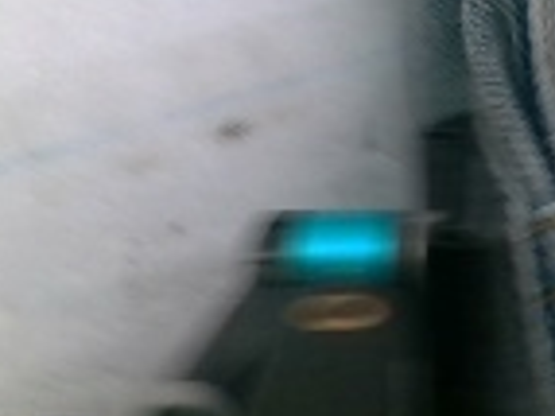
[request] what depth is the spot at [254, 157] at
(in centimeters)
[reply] 11.4 cm
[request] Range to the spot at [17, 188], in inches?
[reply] 4.3 in
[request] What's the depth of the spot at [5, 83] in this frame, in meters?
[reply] 0.115 m
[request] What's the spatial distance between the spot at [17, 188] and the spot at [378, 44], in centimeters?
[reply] 5.2 cm
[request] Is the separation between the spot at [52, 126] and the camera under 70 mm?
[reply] no
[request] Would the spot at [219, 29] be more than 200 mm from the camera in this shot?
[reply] no
